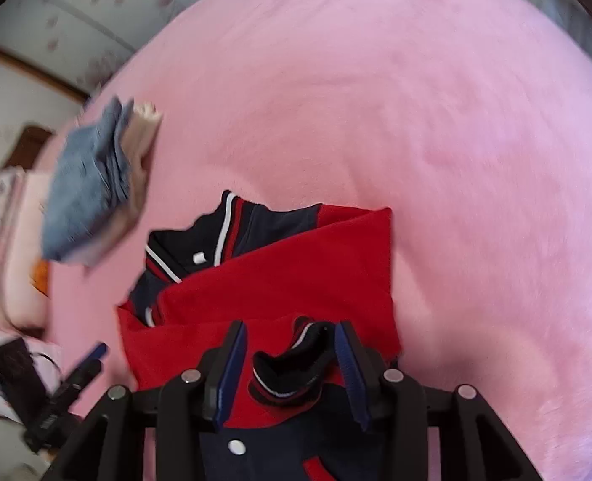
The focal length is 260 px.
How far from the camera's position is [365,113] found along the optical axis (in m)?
0.214

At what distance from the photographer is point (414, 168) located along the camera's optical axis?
183 millimetres

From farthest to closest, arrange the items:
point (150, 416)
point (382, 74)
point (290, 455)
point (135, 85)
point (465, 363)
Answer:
point (135, 85) → point (382, 74) → point (290, 455) → point (465, 363) → point (150, 416)

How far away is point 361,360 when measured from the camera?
0.262 feet

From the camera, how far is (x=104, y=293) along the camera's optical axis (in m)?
0.361

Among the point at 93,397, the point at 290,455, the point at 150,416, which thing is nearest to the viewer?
the point at 150,416

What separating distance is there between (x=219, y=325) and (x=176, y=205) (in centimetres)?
17.3

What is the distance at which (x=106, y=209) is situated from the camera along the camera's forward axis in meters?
0.289

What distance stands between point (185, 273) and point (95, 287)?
1.015 ft

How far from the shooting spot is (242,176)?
26.1 cm

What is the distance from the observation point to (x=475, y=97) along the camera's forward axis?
0.542 feet

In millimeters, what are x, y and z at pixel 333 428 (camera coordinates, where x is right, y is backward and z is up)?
(29, -152, -137)

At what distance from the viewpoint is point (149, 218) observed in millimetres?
329

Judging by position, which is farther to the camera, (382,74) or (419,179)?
(382,74)

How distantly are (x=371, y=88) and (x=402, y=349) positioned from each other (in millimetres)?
235

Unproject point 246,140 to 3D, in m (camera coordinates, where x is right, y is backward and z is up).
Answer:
(-0.055, -0.273, 0.113)

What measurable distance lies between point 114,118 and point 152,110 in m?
0.129

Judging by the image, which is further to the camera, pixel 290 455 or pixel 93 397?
pixel 93 397

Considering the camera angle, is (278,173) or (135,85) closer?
(278,173)

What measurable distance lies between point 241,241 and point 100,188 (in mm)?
245

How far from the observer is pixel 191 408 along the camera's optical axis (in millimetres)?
59

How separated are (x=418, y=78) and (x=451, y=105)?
0.154 ft

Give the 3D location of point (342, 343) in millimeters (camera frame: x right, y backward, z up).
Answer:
(18, -94, -40)
